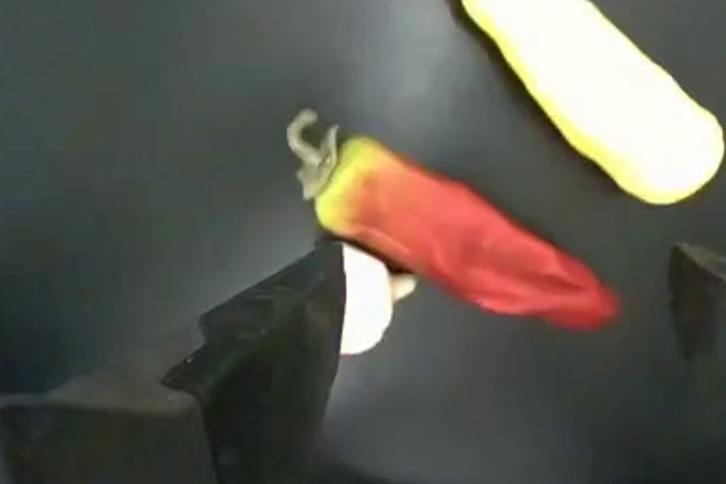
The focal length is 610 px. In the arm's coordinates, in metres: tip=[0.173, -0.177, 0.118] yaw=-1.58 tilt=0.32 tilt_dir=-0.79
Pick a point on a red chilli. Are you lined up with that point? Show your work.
Red chilli: at (460, 242)
Spot straight below the gripper: (424, 187)
Gap right in the image ≈ 0.012 m
Gap up in the image ≈ -0.019 m
Image right, in the arm's axes = (cos(yaw), sin(yaw)) = (cos(-1.58), sin(-1.58)) = (-0.009, -1.000)
Image up, in the arm's axes = (-sin(yaw), cos(yaw)) = (1.000, -0.009)
Move = gap right × image right + gap up × image up = 0.012 × (-0.009, -1.000) + (-0.019) × (1.000, -0.009) = (-0.019, -0.012) m
New position = tip + move = (0.173, -0.177) + (-0.019, -0.012) = (0.154, -0.189) m
Distance to move = √((-0.019)² + (-0.012)²) = 0.022 m
Lined up (within 0.02 m)? 0.022 ≥ 0.02, so no
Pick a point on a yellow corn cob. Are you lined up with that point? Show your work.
Yellow corn cob: at (585, 67)
Spot straight below the gripper: (424, 187)
Gap right in the image ≈ 0.057 m
Gap up in the image ≈ 0.040 m
Image right, in the arm's axes = (cos(yaw), sin(yaw)) = (cos(-1.58), sin(-1.58)) = (-0.009, -1.000)
Image up, in the arm's axes = (-sin(yaw), cos(yaw)) = (1.000, -0.009)
Move = gap right × image right + gap up × image up = 0.057 × (-0.009, -1.000) + 0.040 × (1.000, -0.009) = (0.039, -0.057) m
New position = tip + move = (0.173, -0.177) + (0.039, -0.057) = (0.212, -0.234) m
Distance to move = √(0.039² + (-0.057)²) = 0.069 m
Lined up (within 0.02 m)? 0.069 ≥ 0.02, so no
